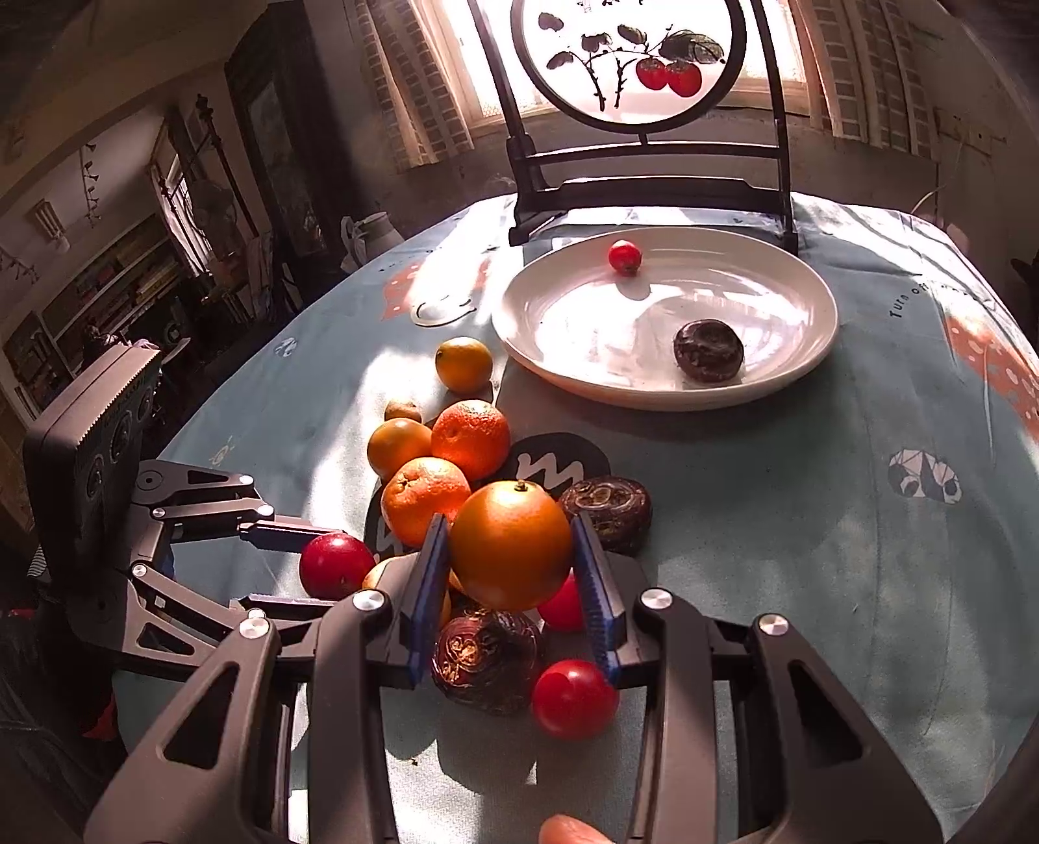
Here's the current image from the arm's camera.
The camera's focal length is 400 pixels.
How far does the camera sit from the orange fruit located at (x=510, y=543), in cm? 10.1 centimeters
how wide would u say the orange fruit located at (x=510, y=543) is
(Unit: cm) 3.5 centimeters
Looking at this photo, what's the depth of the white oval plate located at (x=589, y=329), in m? 0.289 meters
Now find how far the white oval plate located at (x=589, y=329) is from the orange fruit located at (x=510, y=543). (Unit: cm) 22.1 centimeters
